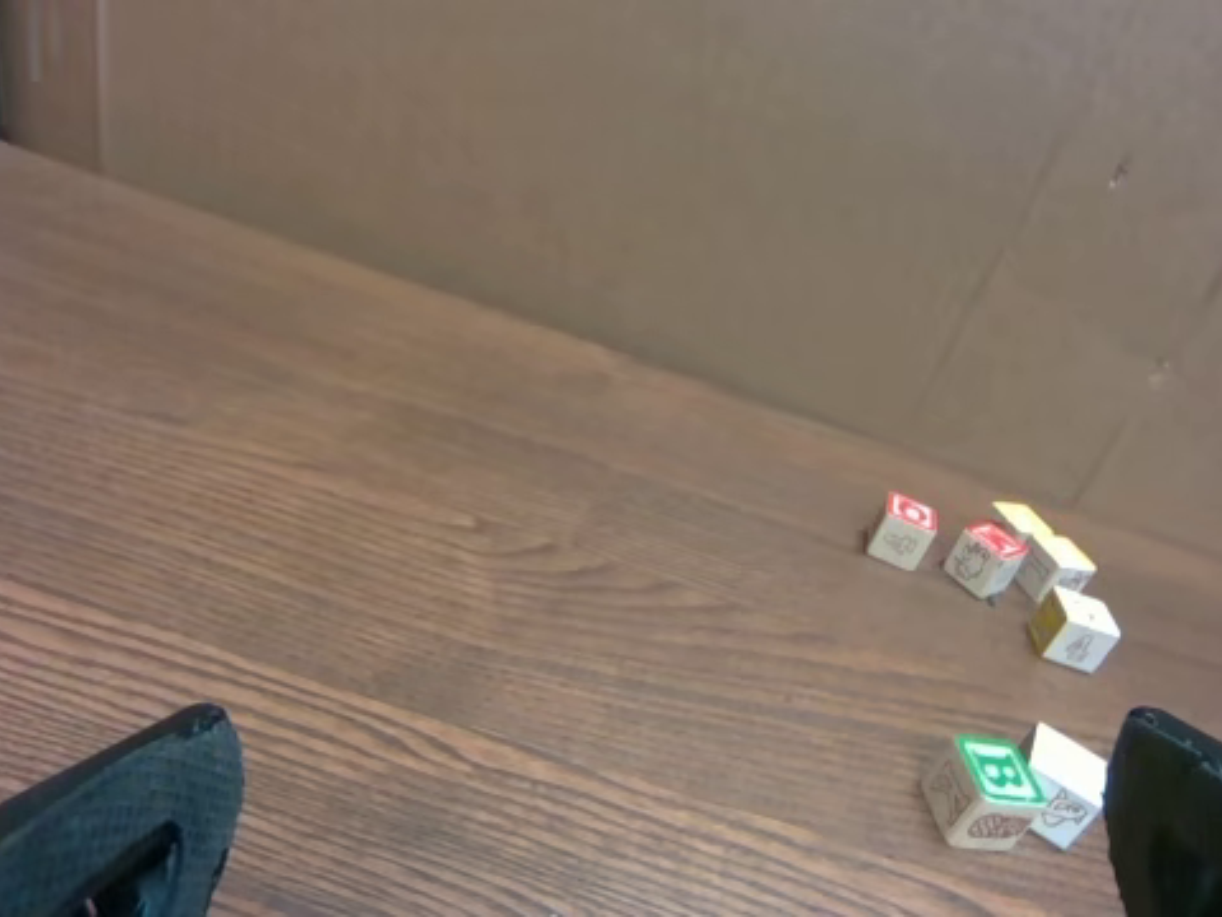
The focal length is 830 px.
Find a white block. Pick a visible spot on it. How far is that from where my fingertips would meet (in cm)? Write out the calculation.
Where the fingertips would meet: pixel (654, 753), depth ≈ 9.5 cm
White block: pixel (905, 531), depth ≈ 47.2 cm
Ahead = object depth − fingertip depth = 47.2 − 9.5 = 37.7 cm
Right of the fingertips ≈ 13.9 cm
Down from the fingertips ≈ 0.7 cm
Straight-line distance = √(ahead² + right² + down²) = √(37.7² + 13.9² + 0.7²) = 40.2 cm
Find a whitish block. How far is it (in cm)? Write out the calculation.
Location: (983, 793)
Edge pixels: (952, 738), (1010, 846)
Size in the image = √((1010 − 952)² + (846 − 738)²) = 123 px
Physical size ≈ 4.6 cm
Depth = focal length × physical size ÷ size in the image = 830 × 4.6 ÷ 123 = 31.0 cm
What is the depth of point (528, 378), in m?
0.541
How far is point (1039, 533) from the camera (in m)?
0.509
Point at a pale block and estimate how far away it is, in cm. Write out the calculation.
Location: (983, 559)
Edge pixels: (959, 539), (1012, 580)
Size in the image = √((1012 − 959)² + (580 − 539)²) = 67 px
Physical size ≈ 3.7 cm
Depth = focal length × physical size ÷ size in the image = 830 × 3.7 ÷ 67 = 45.8 cm
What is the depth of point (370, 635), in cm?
31.7
